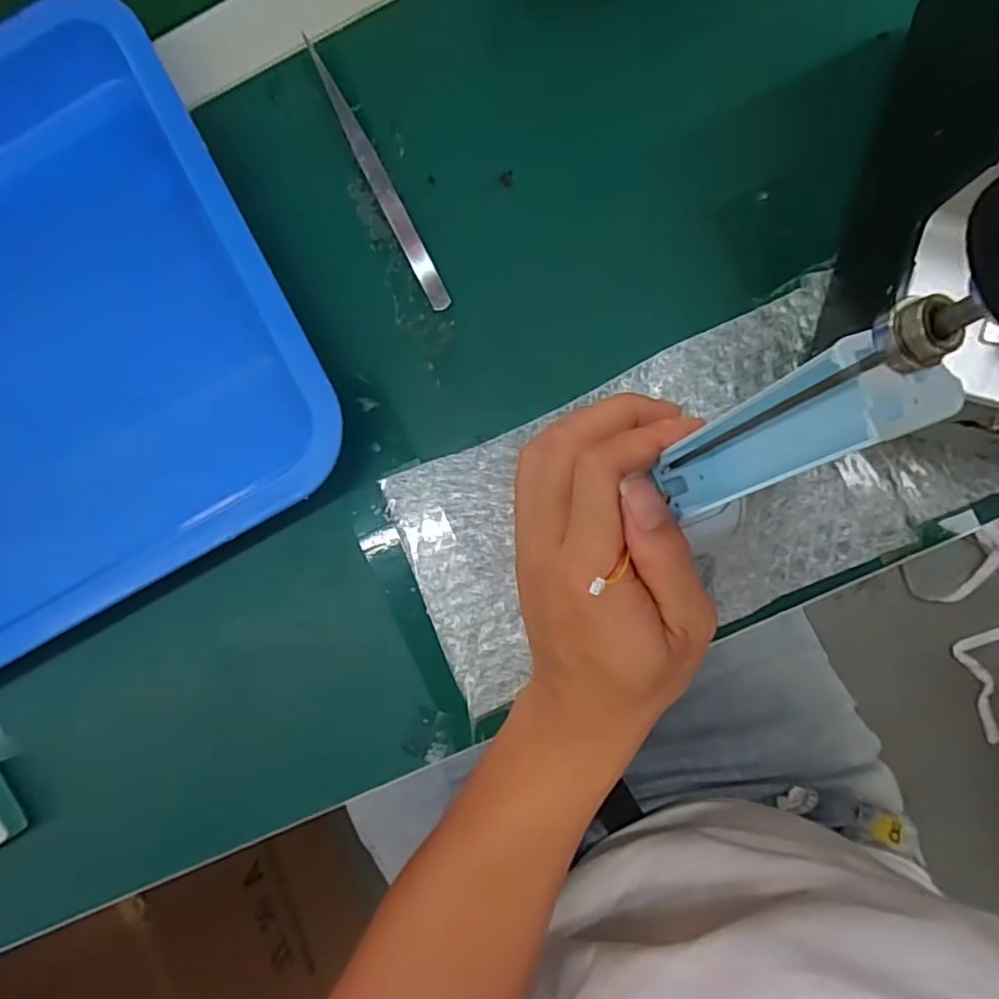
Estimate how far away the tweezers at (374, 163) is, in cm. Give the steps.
Edges: (304, 35), (445, 310)
True size across the view ≈ 14.9 cm
Size in the image = √((445 − 304)² + (310 − 35)²) = 309 px
Focal length ≈ 640 px
Depth = focal length × true size / size in the image = 640 × 14.9 / 309 = 30.9 cm
